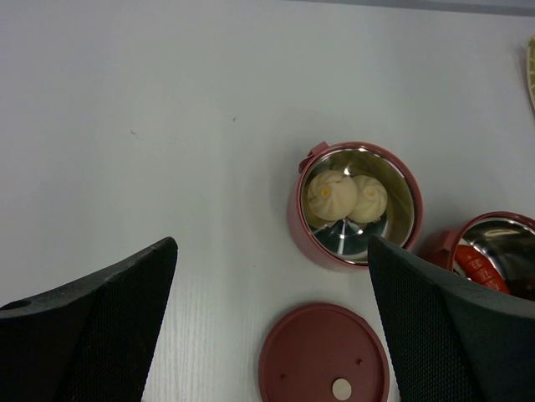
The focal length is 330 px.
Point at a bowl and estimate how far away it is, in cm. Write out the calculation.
Position in the image: (335, 244)
Endpoints: (355, 141), (355, 268)
Size in pixels = 268 - 141 = 127 px
Actual size ≈ 14.1 cm
Depth = focal length · actual size / size in pixels = 330 · 14.1 / 127 = 36.6 cm
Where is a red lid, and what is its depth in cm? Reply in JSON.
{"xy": [322, 345], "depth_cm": 36.8}
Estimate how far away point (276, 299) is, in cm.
38.2
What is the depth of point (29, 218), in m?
0.374
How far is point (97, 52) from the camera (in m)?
0.439
